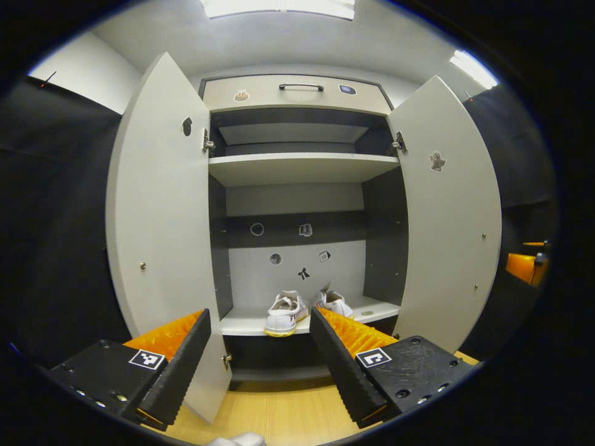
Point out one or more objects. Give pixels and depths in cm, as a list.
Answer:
- handle [300, 87]: 39.0 cm

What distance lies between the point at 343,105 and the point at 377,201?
341 millimetres

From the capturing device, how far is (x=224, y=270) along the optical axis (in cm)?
54.7

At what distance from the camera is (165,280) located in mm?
198

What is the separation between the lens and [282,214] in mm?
656

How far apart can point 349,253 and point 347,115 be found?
1.669 feet

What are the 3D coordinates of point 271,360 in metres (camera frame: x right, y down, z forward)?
(-0.069, 0.568, 0.555)

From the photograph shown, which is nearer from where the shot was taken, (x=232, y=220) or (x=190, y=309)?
(x=190, y=309)

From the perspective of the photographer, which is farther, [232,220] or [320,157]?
[232,220]

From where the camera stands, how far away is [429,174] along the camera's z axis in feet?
1.12

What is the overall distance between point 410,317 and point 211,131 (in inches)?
28.71

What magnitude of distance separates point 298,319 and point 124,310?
0.36m

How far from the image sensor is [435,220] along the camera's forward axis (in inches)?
13.49

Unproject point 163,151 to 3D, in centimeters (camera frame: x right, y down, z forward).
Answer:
(-16.9, -10.8, 19.7)

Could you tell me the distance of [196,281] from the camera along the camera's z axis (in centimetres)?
30.5

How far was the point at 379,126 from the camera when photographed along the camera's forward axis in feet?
1.58

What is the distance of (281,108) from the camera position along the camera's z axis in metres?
0.39

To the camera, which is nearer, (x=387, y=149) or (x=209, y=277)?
(x=209, y=277)
